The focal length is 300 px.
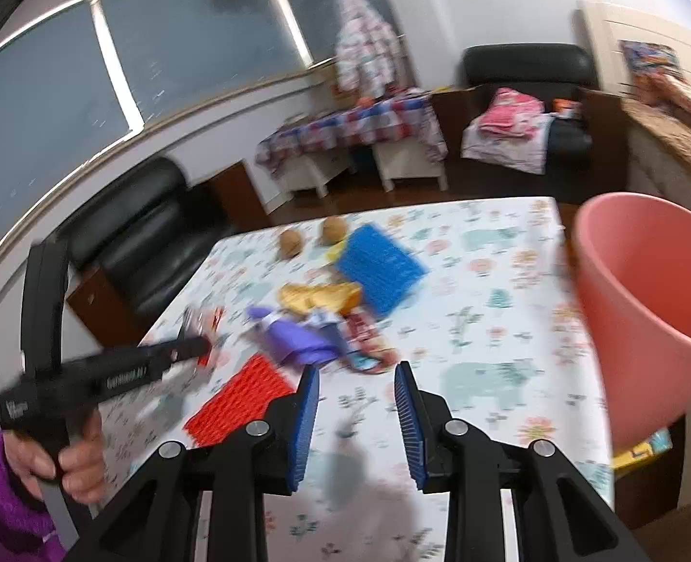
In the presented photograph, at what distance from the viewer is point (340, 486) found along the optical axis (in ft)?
0.476

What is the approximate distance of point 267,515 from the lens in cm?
13.8

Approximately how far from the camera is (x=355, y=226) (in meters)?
0.377

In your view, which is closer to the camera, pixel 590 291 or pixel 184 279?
pixel 590 291

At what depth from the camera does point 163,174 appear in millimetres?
1305

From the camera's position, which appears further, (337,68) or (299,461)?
(337,68)

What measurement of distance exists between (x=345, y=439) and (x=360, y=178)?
6.853ft

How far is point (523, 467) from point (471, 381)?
0.390 feet

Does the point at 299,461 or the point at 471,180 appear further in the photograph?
the point at 471,180

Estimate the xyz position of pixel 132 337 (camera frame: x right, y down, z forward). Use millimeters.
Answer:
(-756, 188, 845)

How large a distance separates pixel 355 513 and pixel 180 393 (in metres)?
0.211

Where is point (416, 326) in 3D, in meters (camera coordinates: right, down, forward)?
(0.055, 0.035, 0.228)

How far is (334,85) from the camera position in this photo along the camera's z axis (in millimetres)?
1608

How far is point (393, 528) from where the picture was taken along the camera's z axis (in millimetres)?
115

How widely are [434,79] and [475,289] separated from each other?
6.370ft

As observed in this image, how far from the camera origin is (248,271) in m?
0.394

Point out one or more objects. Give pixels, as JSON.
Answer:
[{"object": "pink bucket", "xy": [654, 306]}]

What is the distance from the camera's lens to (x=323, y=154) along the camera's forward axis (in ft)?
6.419
